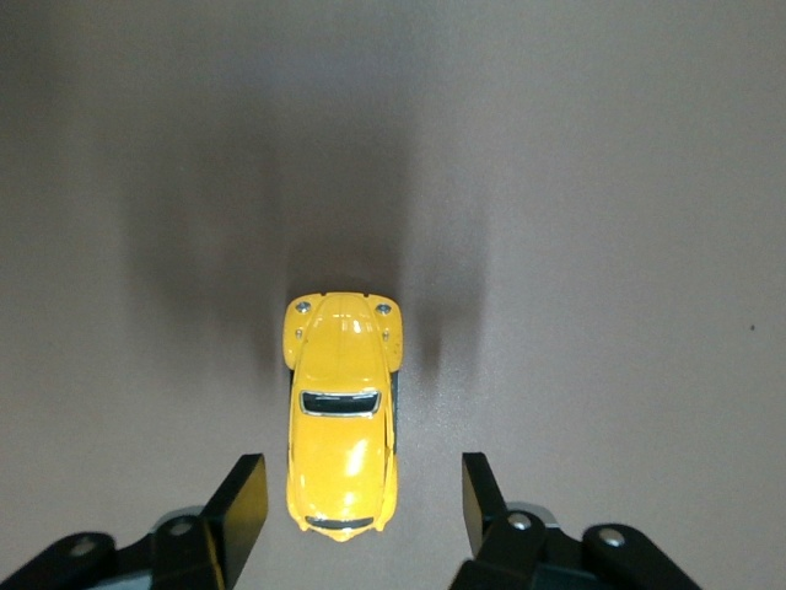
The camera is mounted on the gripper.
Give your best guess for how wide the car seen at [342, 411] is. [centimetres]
3.8 centimetres
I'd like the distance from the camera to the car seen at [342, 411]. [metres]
0.164 metres
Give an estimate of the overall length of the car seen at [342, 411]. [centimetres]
9.4 centimetres
